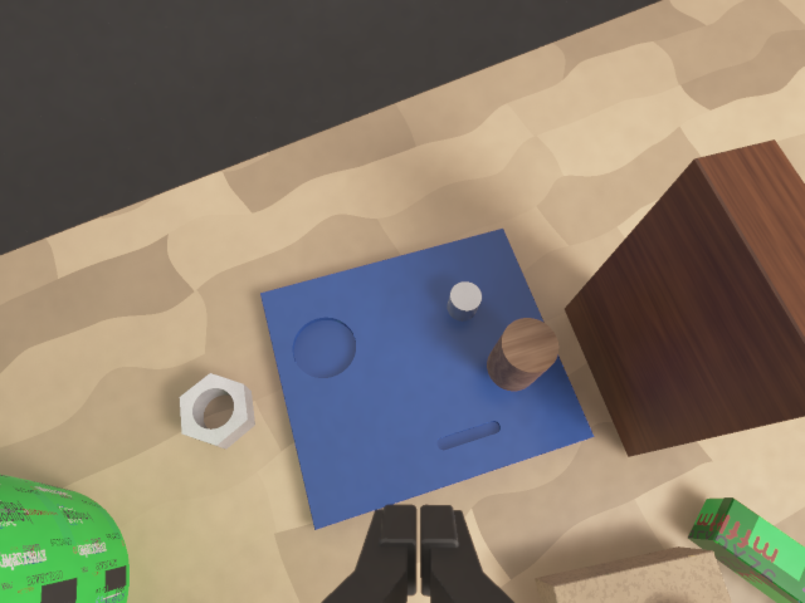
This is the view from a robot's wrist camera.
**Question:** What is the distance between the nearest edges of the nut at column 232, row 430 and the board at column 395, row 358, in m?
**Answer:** 0.021 m

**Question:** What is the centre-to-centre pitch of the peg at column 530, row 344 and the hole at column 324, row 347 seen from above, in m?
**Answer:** 0.122 m

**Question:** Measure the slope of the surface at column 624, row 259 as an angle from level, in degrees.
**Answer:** 90 deg

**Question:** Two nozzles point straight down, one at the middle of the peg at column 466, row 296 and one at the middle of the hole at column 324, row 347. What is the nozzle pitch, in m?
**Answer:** 0.095 m

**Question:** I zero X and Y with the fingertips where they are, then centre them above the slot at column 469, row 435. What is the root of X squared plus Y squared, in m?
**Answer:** 0.064 m

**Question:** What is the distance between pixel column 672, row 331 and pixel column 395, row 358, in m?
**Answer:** 0.162 m

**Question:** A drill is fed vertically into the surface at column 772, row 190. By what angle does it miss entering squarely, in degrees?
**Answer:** 0 deg

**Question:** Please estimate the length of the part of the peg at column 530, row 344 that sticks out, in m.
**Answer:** 0.048 m

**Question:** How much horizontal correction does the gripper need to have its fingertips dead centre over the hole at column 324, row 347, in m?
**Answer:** 0.115 m

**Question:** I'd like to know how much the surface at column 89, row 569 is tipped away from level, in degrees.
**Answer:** 86 deg

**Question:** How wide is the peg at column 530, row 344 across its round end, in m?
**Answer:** 0.032 m

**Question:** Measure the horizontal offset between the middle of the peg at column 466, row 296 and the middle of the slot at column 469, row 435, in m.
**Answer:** 0.085 m

